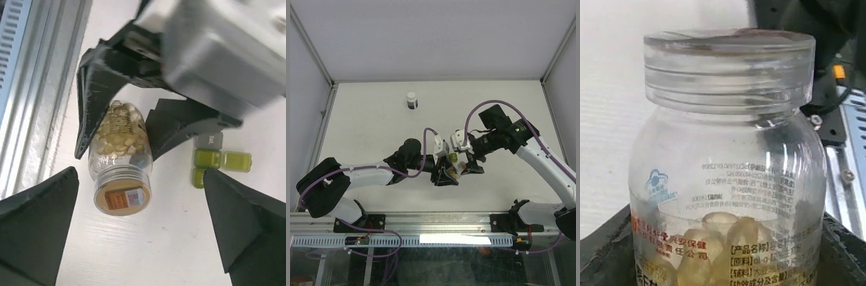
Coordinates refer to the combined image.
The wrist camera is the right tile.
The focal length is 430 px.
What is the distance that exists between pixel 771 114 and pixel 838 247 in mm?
36

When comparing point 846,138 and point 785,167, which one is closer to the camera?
point 785,167

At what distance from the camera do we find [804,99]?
97 mm

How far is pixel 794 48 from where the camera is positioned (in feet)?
0.286

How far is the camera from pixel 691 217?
0.299 ft

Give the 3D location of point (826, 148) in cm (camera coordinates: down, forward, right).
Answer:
(0.5, 37.1, 9.1)

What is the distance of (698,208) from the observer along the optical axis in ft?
0.297

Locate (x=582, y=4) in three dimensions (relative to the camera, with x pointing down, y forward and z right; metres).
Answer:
(-0.115, 0.358, -0.117)

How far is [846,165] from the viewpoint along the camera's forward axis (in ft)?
1.207

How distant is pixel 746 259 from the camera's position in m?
0.092

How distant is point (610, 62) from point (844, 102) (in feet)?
0.722

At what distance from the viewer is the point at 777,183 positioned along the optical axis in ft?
0.304

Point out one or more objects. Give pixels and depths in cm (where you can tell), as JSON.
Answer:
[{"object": "clear ribbed cap", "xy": [731, 68]}, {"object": "clear bottle", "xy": [725, 223]}, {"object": "label", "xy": [705, 271], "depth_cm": 9.2}, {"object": "pills", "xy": [718, 253], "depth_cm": 9.1}]

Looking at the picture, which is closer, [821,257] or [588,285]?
[588,285]

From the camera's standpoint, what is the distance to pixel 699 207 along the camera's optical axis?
9.1 cm

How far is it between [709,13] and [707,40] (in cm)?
33.6

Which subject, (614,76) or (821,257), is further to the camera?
(614,76)

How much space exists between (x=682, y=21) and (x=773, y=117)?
318 millimetres
